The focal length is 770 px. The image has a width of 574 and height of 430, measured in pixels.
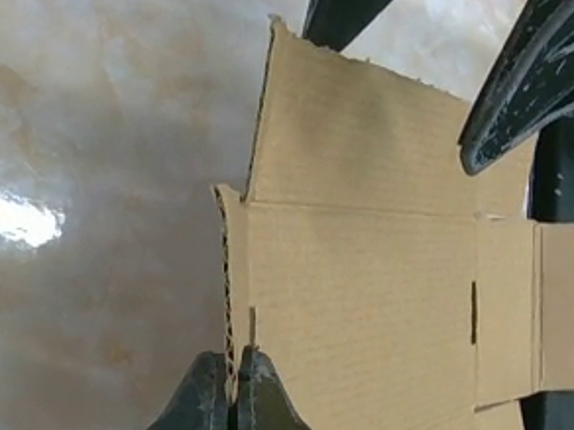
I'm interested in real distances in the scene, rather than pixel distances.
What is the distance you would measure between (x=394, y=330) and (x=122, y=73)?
0.152 metres

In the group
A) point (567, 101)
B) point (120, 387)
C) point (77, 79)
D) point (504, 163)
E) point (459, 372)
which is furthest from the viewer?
point (504, 163)

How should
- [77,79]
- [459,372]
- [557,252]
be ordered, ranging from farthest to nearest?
[557,252], [459,372], [77,79]

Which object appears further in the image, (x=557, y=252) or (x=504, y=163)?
(x=557, y=252)

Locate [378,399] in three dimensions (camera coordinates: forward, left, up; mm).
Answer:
(279, -33, -67)

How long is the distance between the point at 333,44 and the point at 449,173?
0.273 feet

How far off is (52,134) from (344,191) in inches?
4.72

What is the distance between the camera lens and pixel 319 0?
256 mm

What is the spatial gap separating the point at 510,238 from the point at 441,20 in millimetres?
127

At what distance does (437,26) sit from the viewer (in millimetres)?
428

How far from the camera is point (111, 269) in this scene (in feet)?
0.970

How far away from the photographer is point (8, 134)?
0.288m

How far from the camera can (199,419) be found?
0.105 metres

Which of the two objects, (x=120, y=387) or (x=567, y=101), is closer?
(x=567, y=101)

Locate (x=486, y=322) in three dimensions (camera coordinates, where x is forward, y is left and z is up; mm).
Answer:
(368, -94, -52)

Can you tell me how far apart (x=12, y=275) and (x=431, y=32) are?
0.856 feet

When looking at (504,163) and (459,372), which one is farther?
(504,163)

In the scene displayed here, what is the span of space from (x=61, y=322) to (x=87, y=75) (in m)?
0.102

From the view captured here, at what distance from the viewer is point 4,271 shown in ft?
0.899

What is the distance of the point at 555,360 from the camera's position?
40.3 cm

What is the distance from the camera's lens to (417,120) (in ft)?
0.948

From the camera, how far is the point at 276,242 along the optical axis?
0.227 meters

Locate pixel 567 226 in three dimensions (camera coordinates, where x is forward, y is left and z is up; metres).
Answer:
(0.411, -0.145, -0.007)
